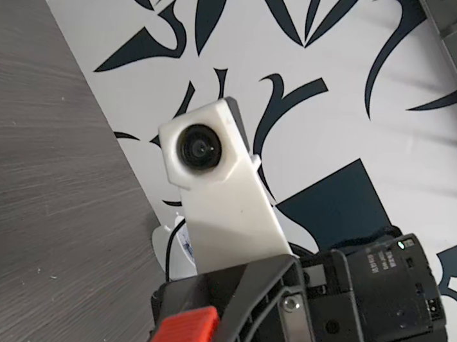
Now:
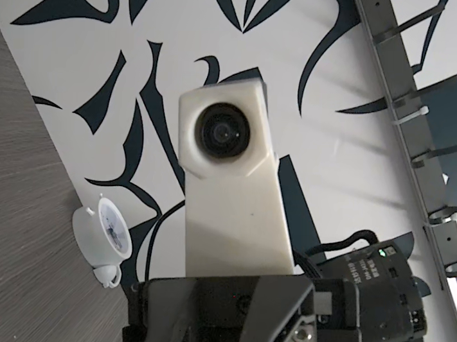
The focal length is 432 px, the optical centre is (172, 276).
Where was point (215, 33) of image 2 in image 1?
[277, 52]
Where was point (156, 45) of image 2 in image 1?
[222, 71]
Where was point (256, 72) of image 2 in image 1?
[321, 82]
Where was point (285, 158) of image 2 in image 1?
[355, 163]
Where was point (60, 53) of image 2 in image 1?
[135, 91]
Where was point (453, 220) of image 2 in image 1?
out of view
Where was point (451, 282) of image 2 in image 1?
out of view
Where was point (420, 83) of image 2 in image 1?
out of view
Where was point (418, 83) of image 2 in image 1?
out of view
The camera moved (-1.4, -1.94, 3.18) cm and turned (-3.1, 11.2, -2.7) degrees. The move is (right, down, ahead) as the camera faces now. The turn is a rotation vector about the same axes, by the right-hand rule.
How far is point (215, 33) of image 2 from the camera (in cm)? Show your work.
In image 1: (277, 52)
Lens distortion: small, but non-square pixels can throw off triangulation
Depth by eye ≈ 58.6 cm
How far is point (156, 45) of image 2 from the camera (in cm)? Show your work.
In image 1: (222, 71)
Lens distortion: small, but non-square pixels can throw off triangulation
Depth by eye ≈ 60.4 cm
